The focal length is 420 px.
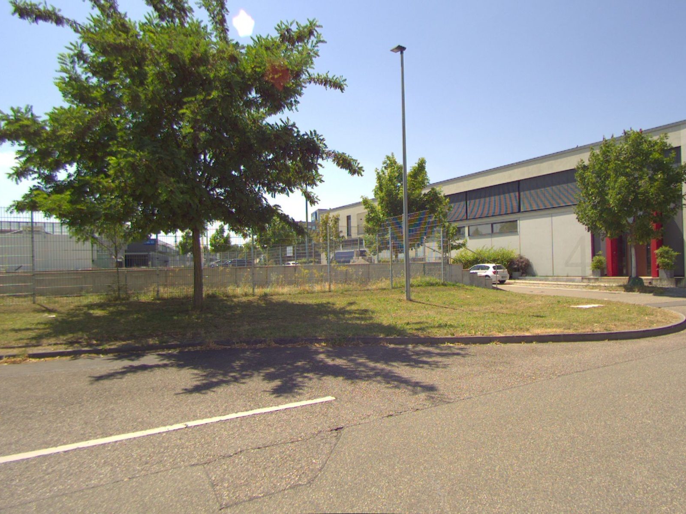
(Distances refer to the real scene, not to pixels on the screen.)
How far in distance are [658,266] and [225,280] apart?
991 inches

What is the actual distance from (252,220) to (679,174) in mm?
26728

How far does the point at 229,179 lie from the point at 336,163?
8.22 ft

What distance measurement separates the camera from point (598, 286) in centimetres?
2352

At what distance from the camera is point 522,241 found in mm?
34151

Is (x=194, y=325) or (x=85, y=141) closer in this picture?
(x=194, y=325)

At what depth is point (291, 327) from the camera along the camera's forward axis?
26.3 ft

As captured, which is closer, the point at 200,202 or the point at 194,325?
the point at 194,325

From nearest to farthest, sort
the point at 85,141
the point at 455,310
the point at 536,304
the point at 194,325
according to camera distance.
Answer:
the point at 194,325
the point at 85,141
the point at 455,310
the point at 536,304

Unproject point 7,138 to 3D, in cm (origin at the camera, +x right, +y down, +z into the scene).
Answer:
(-625, -212, 810)

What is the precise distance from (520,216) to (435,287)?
916 inches

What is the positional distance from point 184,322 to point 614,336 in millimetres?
8387

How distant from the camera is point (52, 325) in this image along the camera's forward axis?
24.0 ft

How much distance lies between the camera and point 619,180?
2143cm

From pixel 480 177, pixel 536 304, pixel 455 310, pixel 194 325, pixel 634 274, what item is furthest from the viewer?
pixel 480 177

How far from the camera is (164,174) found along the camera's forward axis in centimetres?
679

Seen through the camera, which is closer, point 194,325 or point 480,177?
point 194,325

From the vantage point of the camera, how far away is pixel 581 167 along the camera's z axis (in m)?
24.1

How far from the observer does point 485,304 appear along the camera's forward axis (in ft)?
38.8

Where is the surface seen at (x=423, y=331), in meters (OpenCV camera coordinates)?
(1.48, 1.31, 7.67)

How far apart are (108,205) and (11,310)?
9.84 ft

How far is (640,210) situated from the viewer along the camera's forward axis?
76.8ft

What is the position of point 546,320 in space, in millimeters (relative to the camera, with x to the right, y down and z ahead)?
(4424, 1328, 9005)
